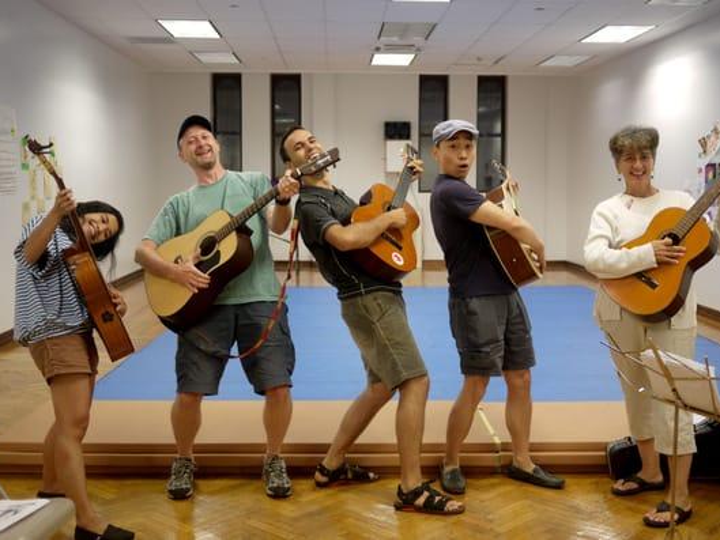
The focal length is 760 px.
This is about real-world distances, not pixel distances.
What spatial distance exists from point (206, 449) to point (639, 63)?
8.41 m

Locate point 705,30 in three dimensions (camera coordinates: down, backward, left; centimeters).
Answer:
(-253, -800, -365)

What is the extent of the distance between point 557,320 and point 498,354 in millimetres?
4690

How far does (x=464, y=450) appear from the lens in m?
3.53

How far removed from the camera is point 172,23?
28.0 feet

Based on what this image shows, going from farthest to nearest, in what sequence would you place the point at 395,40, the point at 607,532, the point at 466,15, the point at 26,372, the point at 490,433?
the point at 395,40
the point at 466,15
the point at 26,372
the point at 490,433
the point at 607,532

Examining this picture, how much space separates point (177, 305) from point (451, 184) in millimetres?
1220

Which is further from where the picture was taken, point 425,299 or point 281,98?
point 281,98

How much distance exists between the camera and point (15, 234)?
707 centimetres

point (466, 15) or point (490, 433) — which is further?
point (466, 15)

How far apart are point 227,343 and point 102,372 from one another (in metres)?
2.70

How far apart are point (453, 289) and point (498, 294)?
0.63 ft

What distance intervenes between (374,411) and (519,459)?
70cm

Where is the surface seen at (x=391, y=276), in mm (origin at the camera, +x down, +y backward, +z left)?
(27, -3076, -126)

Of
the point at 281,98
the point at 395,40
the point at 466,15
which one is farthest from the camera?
the point at 281,98

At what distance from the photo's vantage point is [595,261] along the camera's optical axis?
3028 millimetres

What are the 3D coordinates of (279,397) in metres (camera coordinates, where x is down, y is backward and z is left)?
(0.54, -3.24, 0.34)

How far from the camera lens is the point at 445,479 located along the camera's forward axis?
3304 millimetres

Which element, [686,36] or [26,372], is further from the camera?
[686,36]

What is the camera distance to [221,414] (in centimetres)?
401

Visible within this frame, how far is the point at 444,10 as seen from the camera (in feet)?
25.4

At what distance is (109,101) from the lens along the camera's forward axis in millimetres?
10203

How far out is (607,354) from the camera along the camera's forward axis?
609 cm
